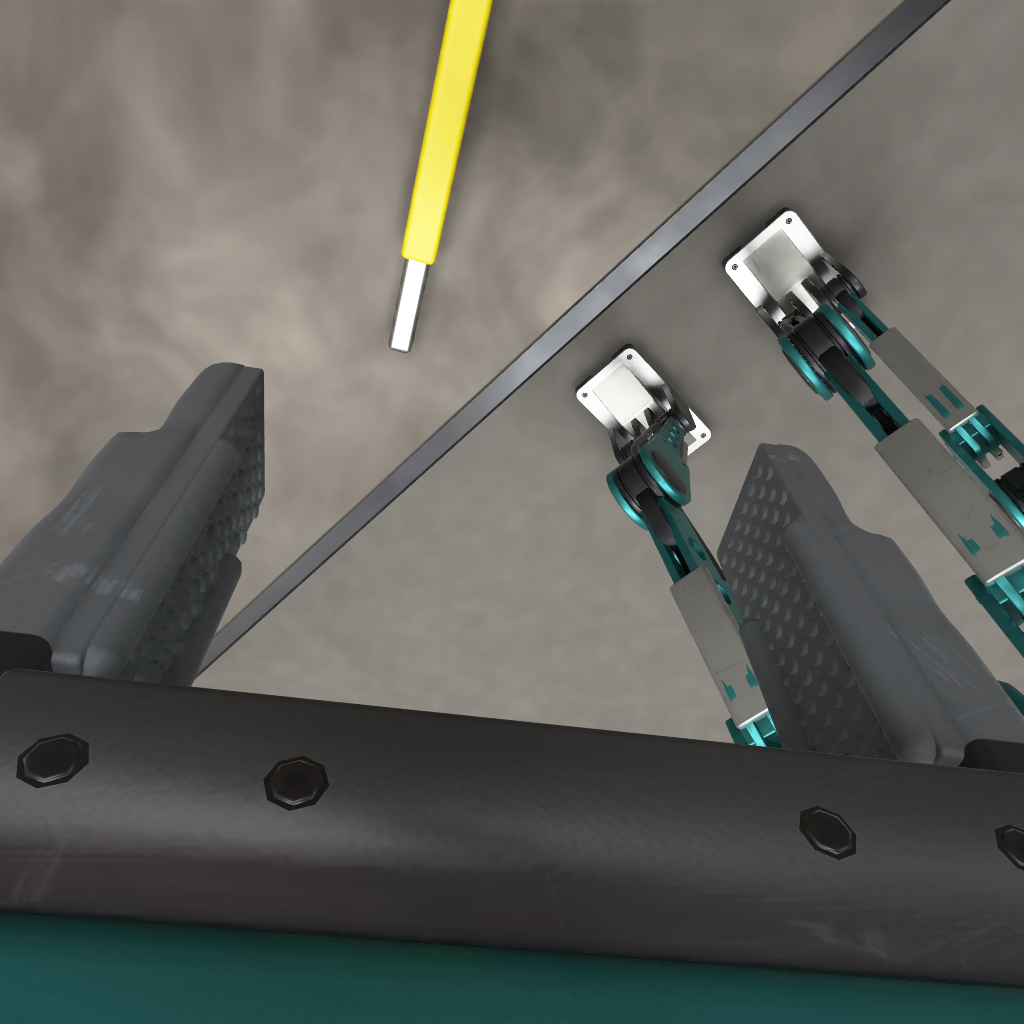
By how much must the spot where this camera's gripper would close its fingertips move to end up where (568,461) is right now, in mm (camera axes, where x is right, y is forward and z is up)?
(94, 1115, 74)

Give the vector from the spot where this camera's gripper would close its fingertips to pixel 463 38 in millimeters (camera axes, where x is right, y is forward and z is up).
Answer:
(-13, 59, 121)

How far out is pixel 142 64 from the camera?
0.738 ft

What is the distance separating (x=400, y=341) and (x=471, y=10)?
98 millimetres

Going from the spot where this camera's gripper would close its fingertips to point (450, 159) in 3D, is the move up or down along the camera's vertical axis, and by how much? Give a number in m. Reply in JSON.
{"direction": "up", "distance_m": 0.096}

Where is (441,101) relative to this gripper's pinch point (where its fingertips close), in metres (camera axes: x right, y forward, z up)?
(-0.019, 0.067, 0.109)

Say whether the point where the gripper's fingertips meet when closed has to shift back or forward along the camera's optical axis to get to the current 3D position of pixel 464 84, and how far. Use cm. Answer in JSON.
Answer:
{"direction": "forward", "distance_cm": 6.5}

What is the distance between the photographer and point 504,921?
0.174 ft

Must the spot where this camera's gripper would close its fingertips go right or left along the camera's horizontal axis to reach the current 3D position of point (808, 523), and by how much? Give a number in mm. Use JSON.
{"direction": "right", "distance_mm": 50}

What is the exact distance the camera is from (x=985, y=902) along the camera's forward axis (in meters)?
0.061

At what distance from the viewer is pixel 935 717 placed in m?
0.093

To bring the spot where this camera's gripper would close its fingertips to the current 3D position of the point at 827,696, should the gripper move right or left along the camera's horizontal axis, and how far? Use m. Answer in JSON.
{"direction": "right", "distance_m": 0.047}

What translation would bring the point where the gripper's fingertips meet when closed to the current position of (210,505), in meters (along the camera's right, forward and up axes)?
(-0.041, -0.046, -0.008)

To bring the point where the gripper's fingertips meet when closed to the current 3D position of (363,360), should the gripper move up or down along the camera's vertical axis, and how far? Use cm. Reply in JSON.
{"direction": "up", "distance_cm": 4.5}

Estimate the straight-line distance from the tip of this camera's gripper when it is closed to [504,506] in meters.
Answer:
1.163

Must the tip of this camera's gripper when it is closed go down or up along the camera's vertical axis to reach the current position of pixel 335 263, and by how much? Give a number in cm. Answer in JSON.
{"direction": "up", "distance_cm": 7.4}

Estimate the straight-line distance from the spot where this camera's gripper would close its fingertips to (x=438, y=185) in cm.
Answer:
12.2

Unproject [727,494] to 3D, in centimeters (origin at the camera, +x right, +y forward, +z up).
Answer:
(36.4, 130.4, 3.0)
